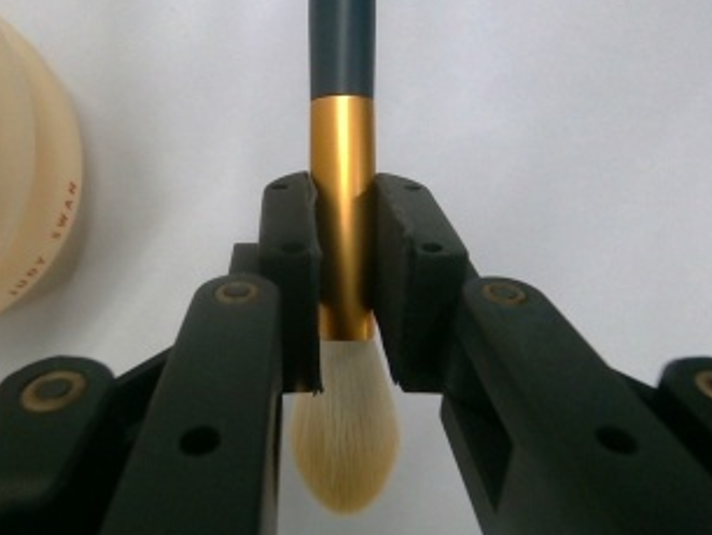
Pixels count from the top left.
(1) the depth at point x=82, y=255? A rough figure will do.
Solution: 0.16 meters
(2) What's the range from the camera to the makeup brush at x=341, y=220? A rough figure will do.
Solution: 0.11 meters
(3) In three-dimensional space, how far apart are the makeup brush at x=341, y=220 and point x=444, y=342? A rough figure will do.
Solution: 0.03 meters
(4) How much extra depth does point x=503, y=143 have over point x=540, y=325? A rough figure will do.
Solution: 0.11 meters
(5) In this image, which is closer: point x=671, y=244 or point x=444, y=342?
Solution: Point x=444, y=342
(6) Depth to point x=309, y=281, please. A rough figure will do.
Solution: 0.08 meters
